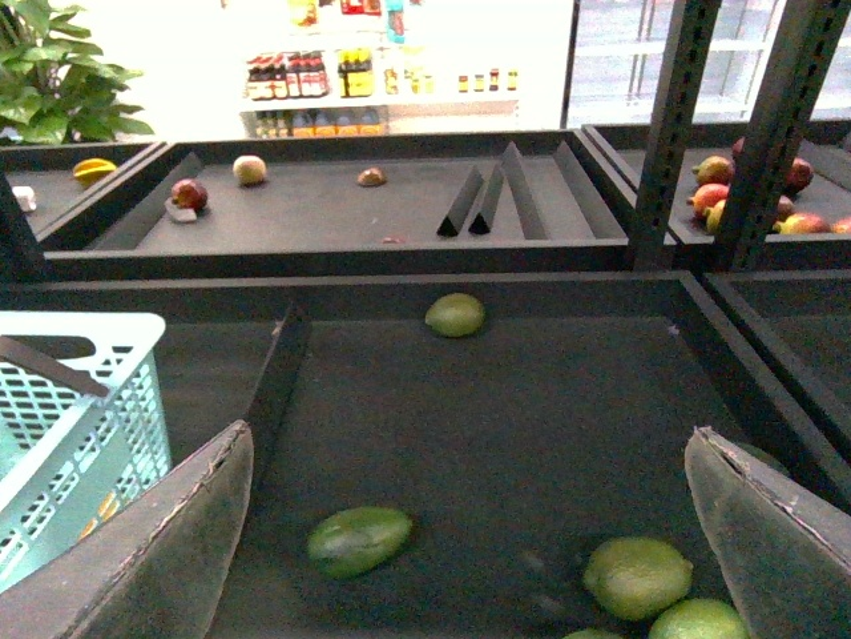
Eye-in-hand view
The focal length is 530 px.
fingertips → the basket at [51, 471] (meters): 0.398
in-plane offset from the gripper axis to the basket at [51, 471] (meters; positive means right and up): -0.277, -0.208
